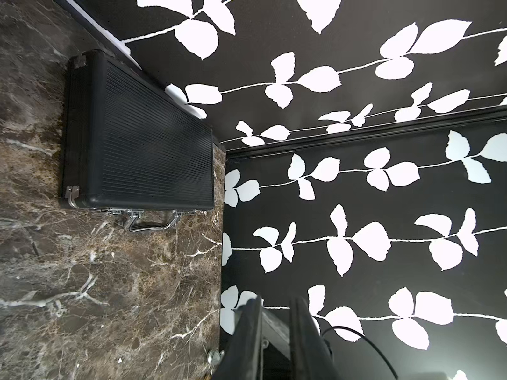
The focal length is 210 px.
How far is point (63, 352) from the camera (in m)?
0.273
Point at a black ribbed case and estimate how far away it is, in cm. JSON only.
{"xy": [138, 161], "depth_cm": 33.7}
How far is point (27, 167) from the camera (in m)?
0.257
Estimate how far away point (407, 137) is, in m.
0.706
